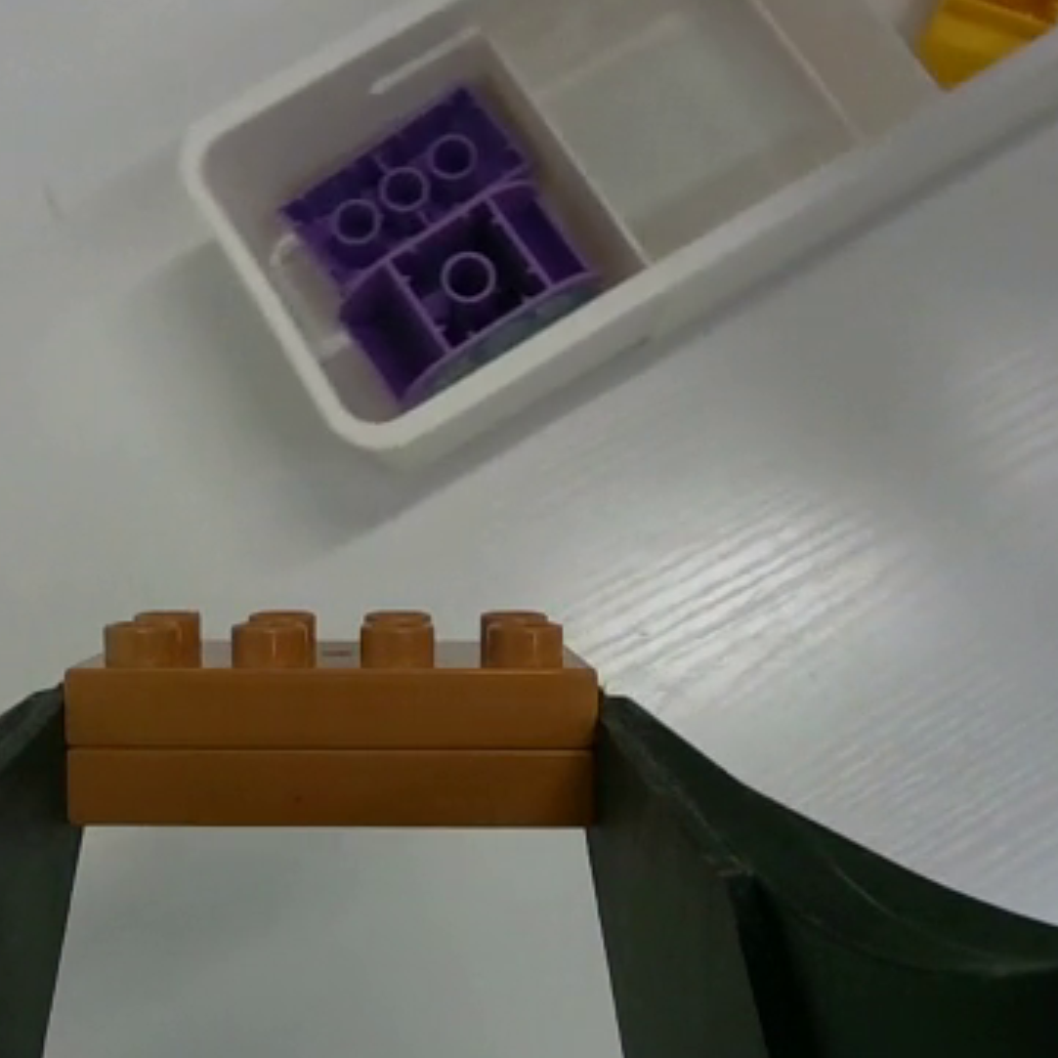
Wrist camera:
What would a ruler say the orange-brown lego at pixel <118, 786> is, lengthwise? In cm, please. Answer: In the real world, the longest dimension of the orange-brown lego at pixel <118, 786> is about 6.2 cm.
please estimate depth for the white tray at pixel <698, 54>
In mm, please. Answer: Seen from the camera, the white tray at pixel <698, 54> lies at a depth of 338 mm.
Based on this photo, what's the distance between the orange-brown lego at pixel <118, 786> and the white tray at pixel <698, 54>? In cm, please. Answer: Measured point to point, the orange-brown lego at pixel <118, 786> and the white tray at pixel <698, 54> are 29.8 cm apart.
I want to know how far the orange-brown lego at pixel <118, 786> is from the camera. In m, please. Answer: Relative to the camera, the orange-brown lego at pixel <118, 786> sits at a depth of 0.135 m.
